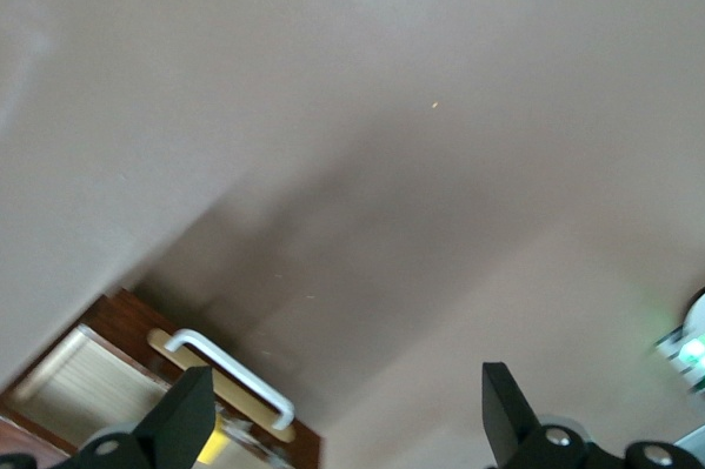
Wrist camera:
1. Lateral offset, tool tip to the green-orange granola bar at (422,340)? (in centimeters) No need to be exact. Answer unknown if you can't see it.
unknown
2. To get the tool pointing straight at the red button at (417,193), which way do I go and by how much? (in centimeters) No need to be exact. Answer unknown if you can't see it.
unknown
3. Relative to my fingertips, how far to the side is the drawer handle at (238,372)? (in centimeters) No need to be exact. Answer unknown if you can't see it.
left: 15 cm
